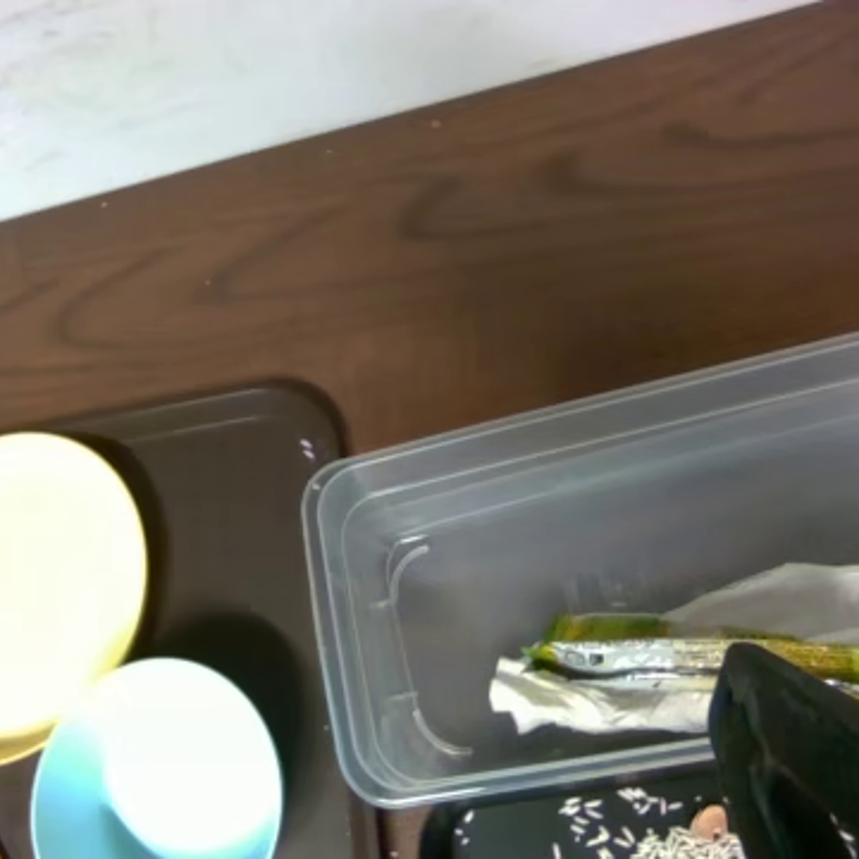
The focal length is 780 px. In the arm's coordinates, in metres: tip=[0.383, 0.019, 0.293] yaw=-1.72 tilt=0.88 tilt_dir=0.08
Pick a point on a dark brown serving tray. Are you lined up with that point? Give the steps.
Dark brown serving tray: at (218, 454)
Going straight down, the gripper lands at: (487, 757)
Offset right in the image ≈ -0.142 m
Offset up in the image ≈ 0.162 m
Image right, in the arm's axes = (cos(yaw), sin(yaw)) = (cos(-1.72), sin(-1.72)) = (-0.149, -0.989)
Image up, in the arm's axes = (-sin(yaw), cos(yaw)) = (0.989, -0.149)
Move = offset right × image right + offset up × image up = -0.142 × (-0.149, -0.989) + 0.162 × (0.989, -0.149) = (0.181, 0.116) m
New position = tip + move = (0.383, 0.019) + (0.181, 0.116) = (0.564, 0.135) m
Distance to move = √(0.181² + 0.116²) = 0.215 m
Lined up (within 0.02 m)? 0.215 ≥ 0.02, so no
